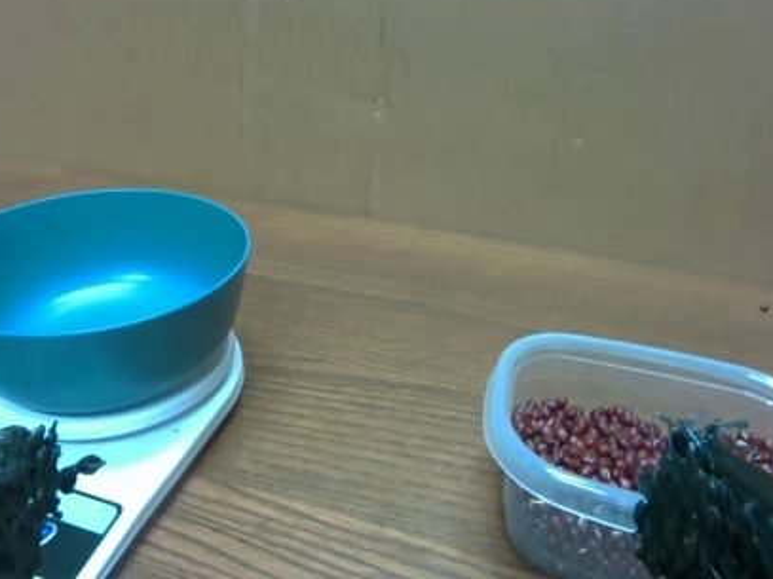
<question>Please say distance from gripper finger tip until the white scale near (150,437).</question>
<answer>260 millimeters</answer>
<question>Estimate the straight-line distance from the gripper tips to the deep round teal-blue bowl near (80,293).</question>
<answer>356 millimeters</answer>
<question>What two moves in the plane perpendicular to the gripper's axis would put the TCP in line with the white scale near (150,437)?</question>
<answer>110 millimeters to the left and 158 millimeters down</answer>
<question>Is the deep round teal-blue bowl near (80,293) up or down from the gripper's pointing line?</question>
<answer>down</answer>
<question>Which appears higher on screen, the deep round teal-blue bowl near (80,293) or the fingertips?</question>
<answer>the deep round teal-blue bowl near (80,293)</answer>
